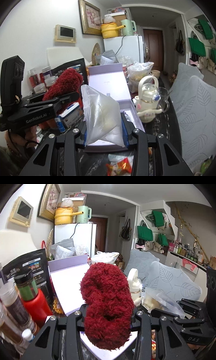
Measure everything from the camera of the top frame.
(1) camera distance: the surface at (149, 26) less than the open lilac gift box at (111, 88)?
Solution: no
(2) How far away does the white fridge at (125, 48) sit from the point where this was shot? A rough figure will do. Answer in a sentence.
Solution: The z-distance from the camera to the white fridge at (125, 48) is 92 cm.
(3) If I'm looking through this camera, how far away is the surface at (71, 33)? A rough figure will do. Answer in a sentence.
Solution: The surface at (71, 33) sits 54 cm from the camera.
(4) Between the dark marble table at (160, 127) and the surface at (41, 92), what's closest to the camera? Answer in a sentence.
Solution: Between the dark marble table at (160, 127) and the surface at (41, 92), the lens is nearest to the surface at (41, 92).
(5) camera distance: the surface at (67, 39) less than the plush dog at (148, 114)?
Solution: no
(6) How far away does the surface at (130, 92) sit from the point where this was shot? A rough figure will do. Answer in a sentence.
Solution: From where the picture was taken, the surface at (130, 92) is about 55 cm away.
